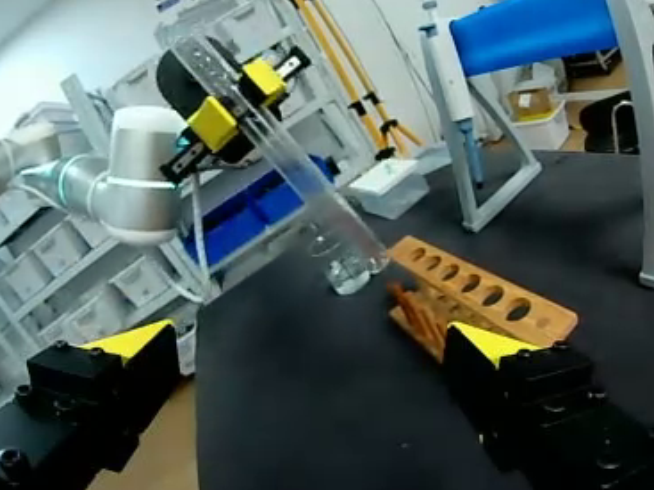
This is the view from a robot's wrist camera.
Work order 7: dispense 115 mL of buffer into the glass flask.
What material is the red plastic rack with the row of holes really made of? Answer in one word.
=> Wood
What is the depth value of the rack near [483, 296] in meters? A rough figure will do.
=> About 0.3 m.
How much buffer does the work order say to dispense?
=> The work order says to dispense 115 mL of buffer.
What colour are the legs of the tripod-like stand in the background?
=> Yellow-orange
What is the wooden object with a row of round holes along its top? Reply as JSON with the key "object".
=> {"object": "test tube rack"}
